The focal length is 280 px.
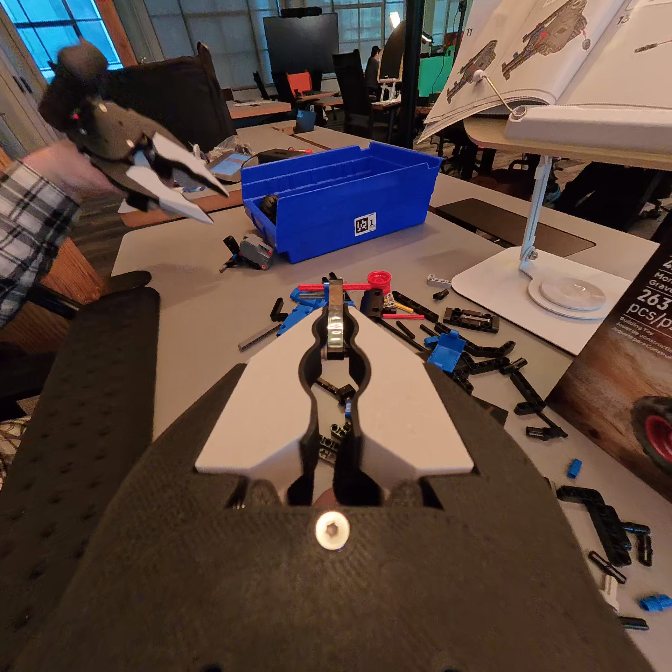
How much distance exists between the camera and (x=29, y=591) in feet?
0.521

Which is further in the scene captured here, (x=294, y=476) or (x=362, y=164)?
(x=362, y=164)

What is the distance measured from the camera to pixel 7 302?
355 millimetres

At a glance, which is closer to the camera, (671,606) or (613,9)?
(671,606)

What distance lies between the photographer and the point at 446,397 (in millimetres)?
82

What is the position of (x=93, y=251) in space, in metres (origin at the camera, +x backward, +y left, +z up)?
(-2.384, 2.049, 0.715)

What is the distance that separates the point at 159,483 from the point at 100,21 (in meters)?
7.086

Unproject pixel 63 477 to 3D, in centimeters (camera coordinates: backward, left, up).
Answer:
(-20.6, 19.9, -10.3)

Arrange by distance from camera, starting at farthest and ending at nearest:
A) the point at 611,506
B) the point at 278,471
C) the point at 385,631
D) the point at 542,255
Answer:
1. the point at 542,255
2. the point at 611,506
3. the point at 278,471
4. the point at 385,631

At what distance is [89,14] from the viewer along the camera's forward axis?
13.444 feet

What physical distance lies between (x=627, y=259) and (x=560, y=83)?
279mm

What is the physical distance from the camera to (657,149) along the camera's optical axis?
198 mm

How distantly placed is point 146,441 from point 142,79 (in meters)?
1.106

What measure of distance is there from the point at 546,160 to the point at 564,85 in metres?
0.053

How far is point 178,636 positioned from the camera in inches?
1.52

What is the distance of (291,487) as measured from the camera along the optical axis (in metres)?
0.204

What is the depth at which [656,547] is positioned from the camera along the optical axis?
0.166 meters
